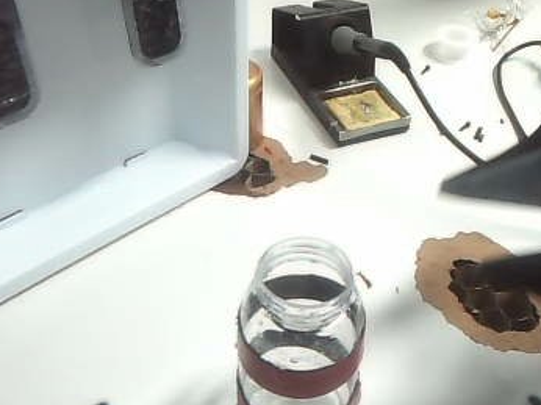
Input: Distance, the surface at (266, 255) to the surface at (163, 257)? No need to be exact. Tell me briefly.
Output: roughly 18cm
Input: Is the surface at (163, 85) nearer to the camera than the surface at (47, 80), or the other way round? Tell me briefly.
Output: That's the surface at (47, 80).
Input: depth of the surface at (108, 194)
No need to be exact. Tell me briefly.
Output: Looks like 53cm.
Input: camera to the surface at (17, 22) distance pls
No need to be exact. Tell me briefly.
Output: 39cm.
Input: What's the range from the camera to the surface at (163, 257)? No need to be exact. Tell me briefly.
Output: That's 50cm.
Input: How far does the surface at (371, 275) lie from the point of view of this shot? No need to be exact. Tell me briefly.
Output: I'd estimate 49cm.
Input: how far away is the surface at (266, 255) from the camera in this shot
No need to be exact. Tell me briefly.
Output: 34cm from the camera.
